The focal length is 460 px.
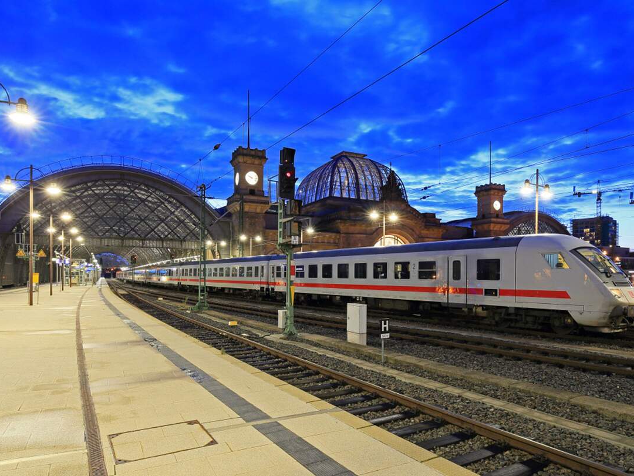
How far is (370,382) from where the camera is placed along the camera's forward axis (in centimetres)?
882

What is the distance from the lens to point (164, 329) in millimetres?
17424

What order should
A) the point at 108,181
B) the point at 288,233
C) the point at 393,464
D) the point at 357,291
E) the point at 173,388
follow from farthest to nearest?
the point at 108,181
the point at 357,291
the point at 288,233
the point at 173,388
the point at 393,464

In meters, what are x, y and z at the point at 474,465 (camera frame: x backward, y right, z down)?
(-5.33, 1.84, 2.64)

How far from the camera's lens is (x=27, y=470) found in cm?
483

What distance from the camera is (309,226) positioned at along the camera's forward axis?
62810mm

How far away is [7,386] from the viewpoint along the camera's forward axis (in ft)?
27.4

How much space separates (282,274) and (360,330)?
57.4 ft

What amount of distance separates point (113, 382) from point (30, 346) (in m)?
5.65

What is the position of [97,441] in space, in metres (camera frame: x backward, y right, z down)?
(-5.64, -2.62, 2.43)

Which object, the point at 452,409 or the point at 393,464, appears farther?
the point at 452,409

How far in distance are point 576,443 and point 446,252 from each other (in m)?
13.2

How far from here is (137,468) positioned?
4937 millimetres

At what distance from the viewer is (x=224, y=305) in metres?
30.7

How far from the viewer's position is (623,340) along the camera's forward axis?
45.0ft

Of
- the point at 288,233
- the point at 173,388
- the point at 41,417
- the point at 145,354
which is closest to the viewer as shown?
the point at 41,417

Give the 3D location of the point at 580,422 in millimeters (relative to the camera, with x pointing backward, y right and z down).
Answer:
(-6767, 3928, 2748)

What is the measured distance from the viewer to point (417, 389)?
8611mm

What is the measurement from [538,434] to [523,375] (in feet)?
12.8

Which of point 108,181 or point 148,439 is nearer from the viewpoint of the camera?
point 148,439

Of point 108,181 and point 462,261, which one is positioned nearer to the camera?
point 462,261

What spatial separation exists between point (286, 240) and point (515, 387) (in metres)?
8.27

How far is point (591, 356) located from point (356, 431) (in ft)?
26.2
